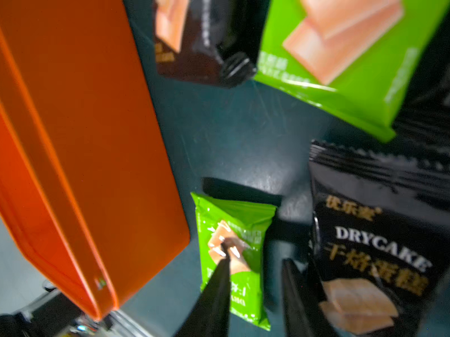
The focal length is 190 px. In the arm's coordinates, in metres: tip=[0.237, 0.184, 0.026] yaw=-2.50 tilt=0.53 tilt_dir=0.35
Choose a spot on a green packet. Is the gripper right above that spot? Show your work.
Green packet: pixel (239, 222)
Spot straight below the gripper: (252, 268)
Error right in the picture ≈ -0.007 m
Error up in the picture ≈ 0.024 m
Picture right, in the arm's axes = (cos(yaw), sin(yaw)) = (cos(-2.50), sin(-2.50)) = (-0.801, -0.598)
Picture up, in the arm's axes = (-sin(yaw), cos(yaw)) = (0.598, -0.801)
Move = error right × picture right + error up × picture up = -0.007 × (-0.801, -0.598) + 0.024 × (0.598, -0.801) = (0.020, -0.015) m
Target = tip + move = (0.237, 0.184) + (0.020, -0.015) = (0.257, 0.169) m
Distance to move = √(0.020² + (-0.015)²) = 0.025 m
Lined up (within 0.02 m)? 0.025 ≥ 0.02, so no
